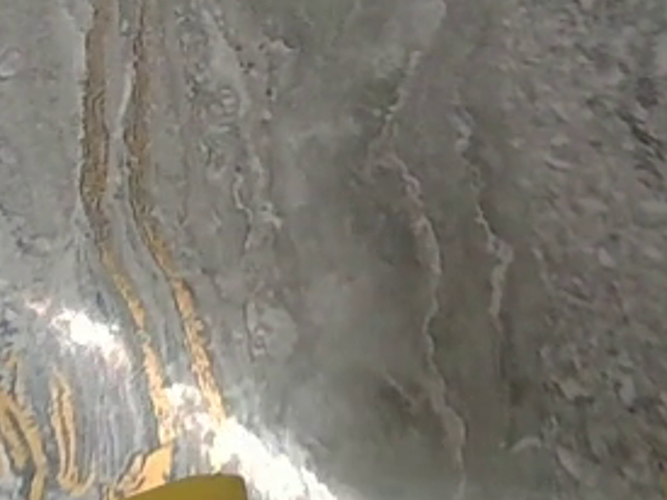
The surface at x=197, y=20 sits 11 centimetres from the camera.
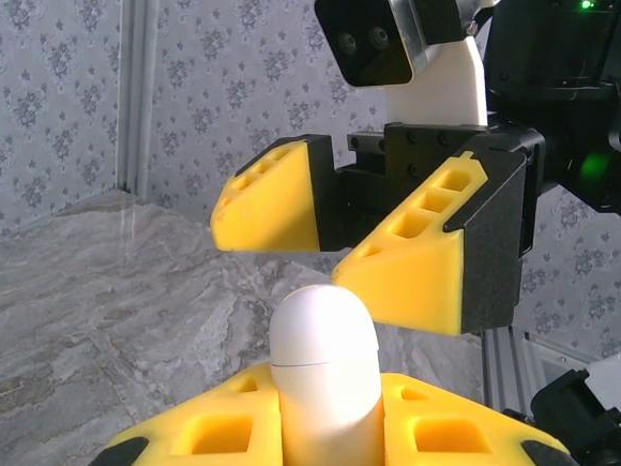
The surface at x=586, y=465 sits 37 centimetres from the camera.
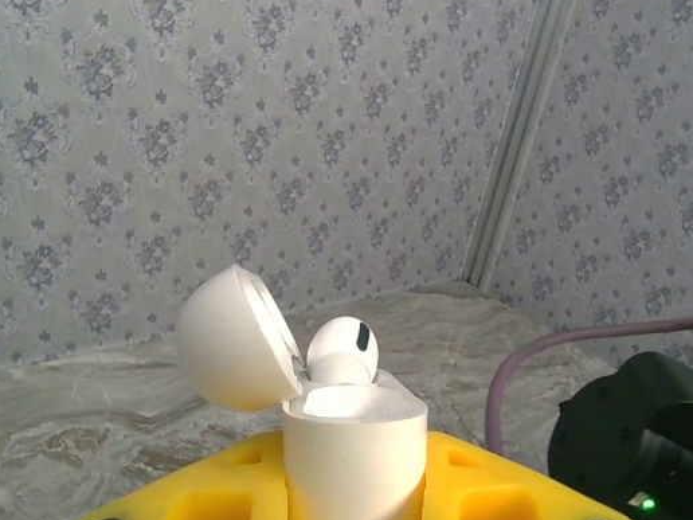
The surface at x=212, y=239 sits 64 centimetres from the camera.
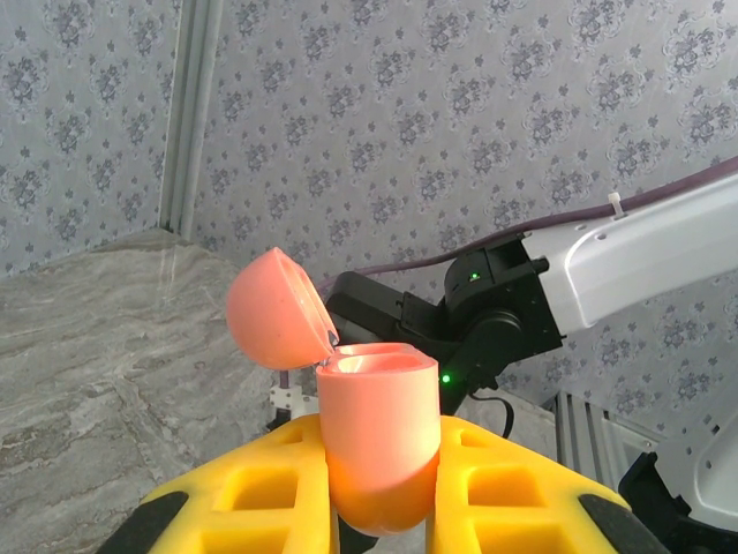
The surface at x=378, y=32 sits 63 centimetres from the camera.
